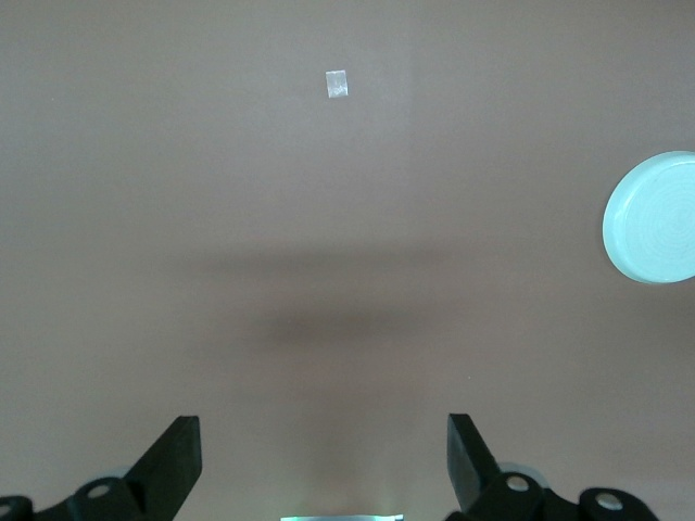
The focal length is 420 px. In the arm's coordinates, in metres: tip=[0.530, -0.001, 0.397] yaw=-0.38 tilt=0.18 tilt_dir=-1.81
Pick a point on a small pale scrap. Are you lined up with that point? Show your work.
Small pale scrap: at (337, 80)
Spot straight below the gripper: (334, 231)
Error right in the image ~ 0.009 m
Error up in the image ~ 0.186 m
Image right, in the arm's axes = (cos(yaw), sin(yaw)) = (cos(-0.38), sin(-0.38)) = (0.929, -0.371)
Image up, in the arm's axes = (-sin(yaw), cos(yaw)) = (0.371, 0.929)
Move = error right * image right + error up * image up = 0.009 * (0.929, -0.371) + 0.186 * (0.371, 0.929) = (0.077, 0.169) m
Goal = tip + move = (0.530, -0.001) + (0.077, 0.169) = (0.607, 0.168) m
Length of the move = sqrt(0.077**2 + 0.169**2) = 0.186 m
Lined up (within 0.02 m)? 0.186 >= 0.02, so no
